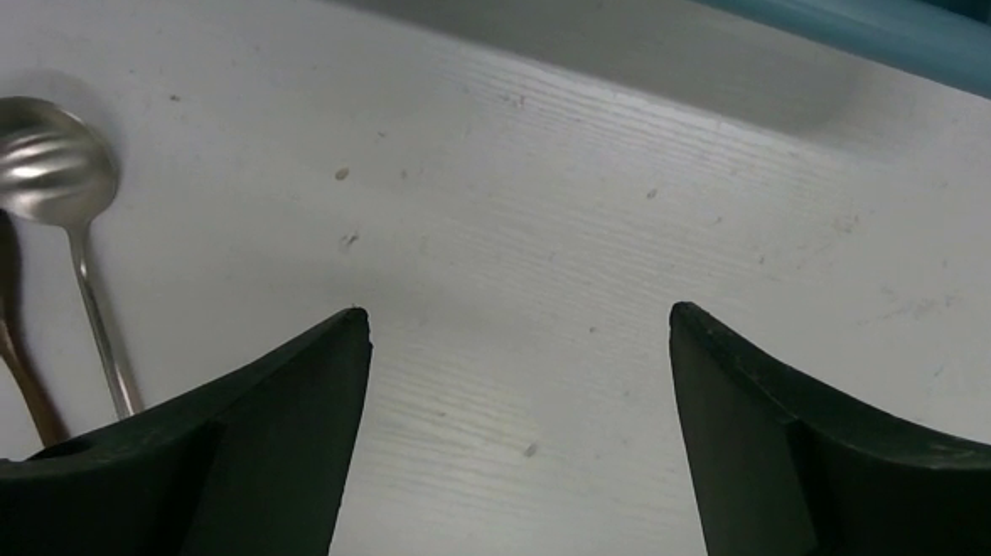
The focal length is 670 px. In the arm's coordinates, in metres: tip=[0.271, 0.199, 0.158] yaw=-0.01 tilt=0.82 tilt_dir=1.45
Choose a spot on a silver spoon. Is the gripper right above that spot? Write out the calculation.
Silver spoon: at (58, 169)
Spot straight below the gripper: (492, 262)
Error right in the image: about -0.159 m
Error up in the image: about 0.039 m
Image right, in the arm's axes = (cos(yaw), sin(yaw)) = (cos(-0.01), sin(-0.01)) = (1.000, -0.010)
Image up, in the arm's axes = (-sin(yaw), cos(yaw)) = (0.010, 1.000)
Move = error right * image right + error up * image up = -0.159 * (1.000, -0.010) + 0.039 * (0.010, 1.000) = (-0.159, 0.041) m
Goal = tip + move = (0.271, 0.199) + (-0.159, 0.041) = (0.112, 0.240) m
Distance to move = sqrt((-0.159)^2 + 0.041^2) = 0.164 m
Lined up (within 0.02 m)? 0.164 >= 0.02, so no
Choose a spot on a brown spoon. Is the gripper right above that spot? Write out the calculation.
Brown spoon: at (12, 347)
Spot straight below the gripper: (492, 262)
Error right in the image: about -0.188 m
Error up in the image: about -0.028 m
Image right, in the arm's axes = (cos(yaw), sin(yaw)) = (cos(-0.01), sin(-0.01)) = (1.000, -0.010)
Image up, in the arm's axes = (-sin(yaw), cos(yaw)) = (0.010, 1.000)
Move = error right * image right + error up * image up = -0.188 * (1.000, -0.010) + (-0.028) * (0.010, 1.000) = (-0.188, -0.026) m
Goal = tip + move = (0.271, 0.199) + (-0.188, -0.026) = (0.083, 0.173) m
Distance to move = sqrt((-0.188)^2 + (-0.026)^2) = 0.190 m
Lined up (within 0.02 m)? 0.190 >= 0.02, so no
